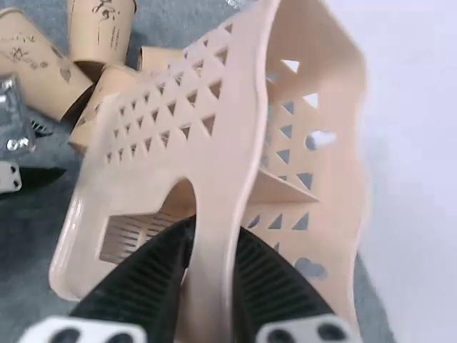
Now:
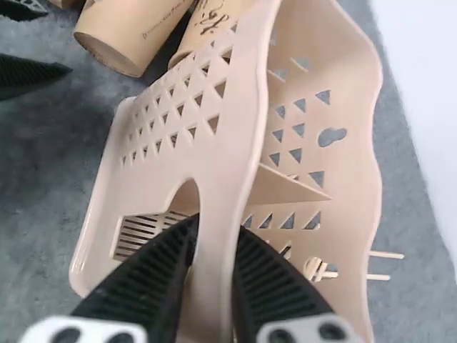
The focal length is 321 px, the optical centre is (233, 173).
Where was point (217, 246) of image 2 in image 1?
moved
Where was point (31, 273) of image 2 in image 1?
[23, 325]
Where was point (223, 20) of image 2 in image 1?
hidden
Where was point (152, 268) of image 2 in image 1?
on the gripper
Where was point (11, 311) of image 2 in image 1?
out of view
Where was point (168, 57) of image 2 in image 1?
hidden
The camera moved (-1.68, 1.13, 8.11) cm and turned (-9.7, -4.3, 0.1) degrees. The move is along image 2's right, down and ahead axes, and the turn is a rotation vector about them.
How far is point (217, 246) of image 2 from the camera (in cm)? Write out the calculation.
In image 1: it moved, so can't triangulate
Depth by eye ~ 10.9 cm
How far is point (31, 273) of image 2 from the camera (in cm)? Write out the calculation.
In image 1: (23, 325)
Lens distortion: small
With the camera's turn undone = (23, 325) rotated by (9.7, 4.3, -0.1) degrees = (67, 258)
Shift in x = 67 - 31 = 36 px
Pixels from centre = 67 - 233 = -166 px
Depth = (focal length * move right - pixels from centre * move ahead) / shift = (321 * (-1.68) - (-166) * 8.11) / 36 = (-539.28 - (-1346.26)) / 36 = 806.98 / 36 = 22.4 cm
